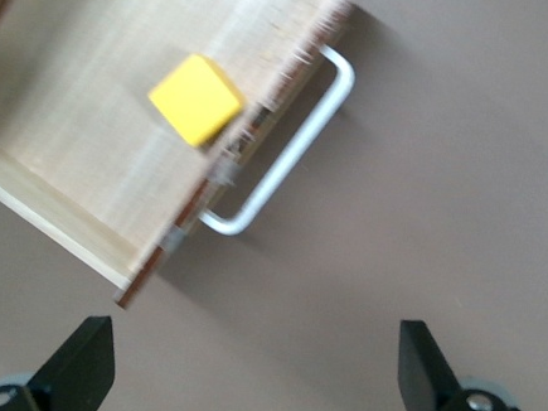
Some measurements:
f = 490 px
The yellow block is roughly 5.4 cm across.
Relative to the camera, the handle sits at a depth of 38.3 cm.
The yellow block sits 35.3 cm from the camera.
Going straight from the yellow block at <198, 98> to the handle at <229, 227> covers 10.4 cm.
